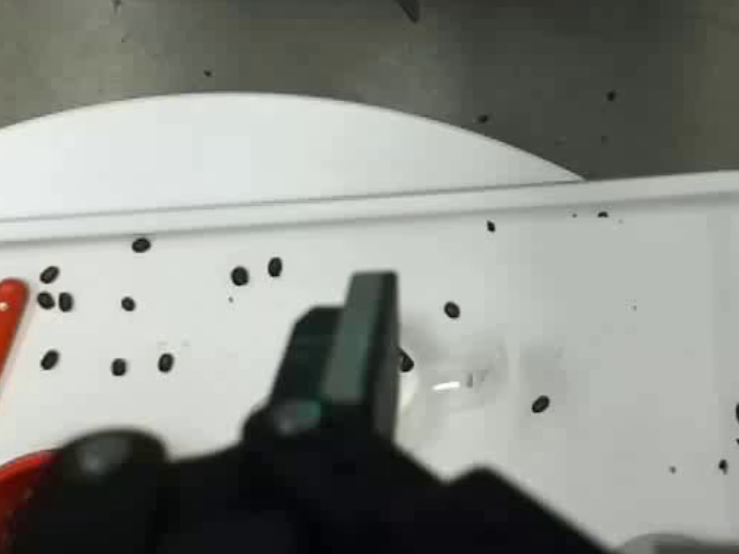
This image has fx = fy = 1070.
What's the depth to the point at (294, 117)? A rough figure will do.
64 centimeters.
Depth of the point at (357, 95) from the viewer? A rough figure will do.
137 centimeters.
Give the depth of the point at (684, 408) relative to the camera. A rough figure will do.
63 centimeters.
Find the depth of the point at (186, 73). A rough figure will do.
140 centimeters.
